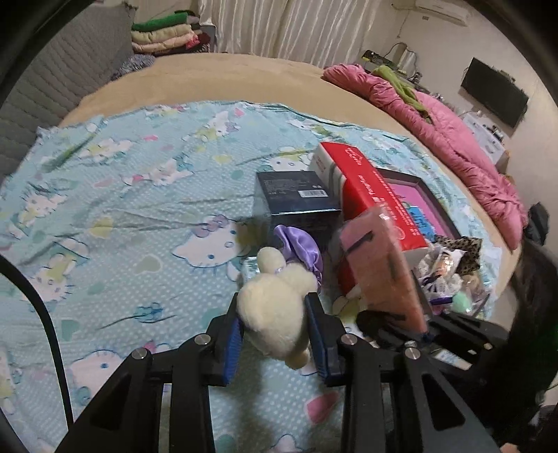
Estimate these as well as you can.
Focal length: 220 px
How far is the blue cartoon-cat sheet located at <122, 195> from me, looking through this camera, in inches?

Its depth is about 9.1 inches.

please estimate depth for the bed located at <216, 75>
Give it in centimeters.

The depth is 61.2 centimeters.

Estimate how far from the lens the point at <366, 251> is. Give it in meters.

I'd say 0.141 meters.

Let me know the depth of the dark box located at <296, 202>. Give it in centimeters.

20.4 centimeters, roughly.

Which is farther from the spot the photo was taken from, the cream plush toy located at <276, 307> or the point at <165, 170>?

The point at <165, 170> is deeper.

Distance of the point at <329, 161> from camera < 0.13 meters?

no

